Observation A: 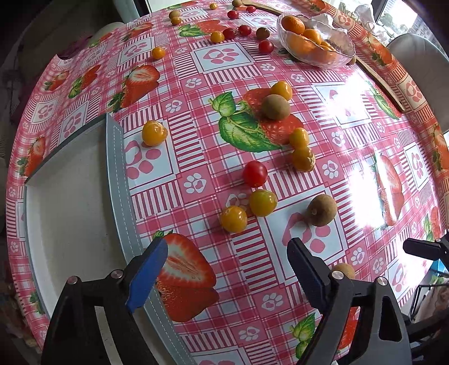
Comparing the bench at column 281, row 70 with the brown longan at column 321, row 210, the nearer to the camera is the brown longan.
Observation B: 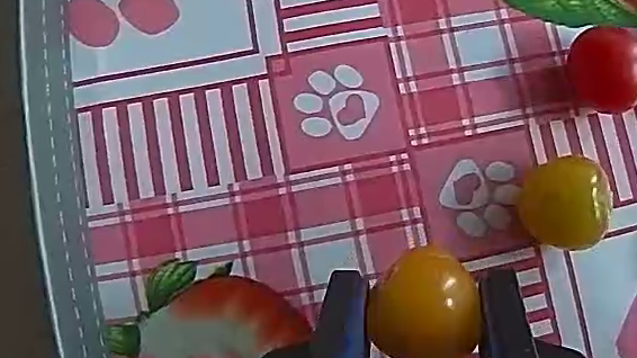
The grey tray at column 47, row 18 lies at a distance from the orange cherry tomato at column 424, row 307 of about 4.2in.
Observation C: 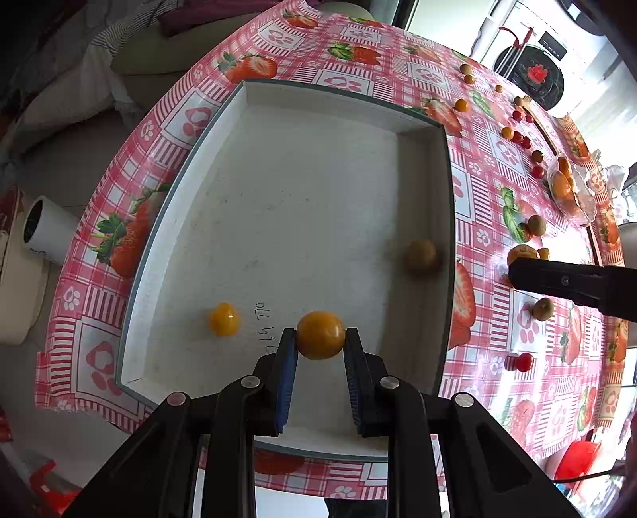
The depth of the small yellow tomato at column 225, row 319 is 5.7in.
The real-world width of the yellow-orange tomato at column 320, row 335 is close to 0.9in.
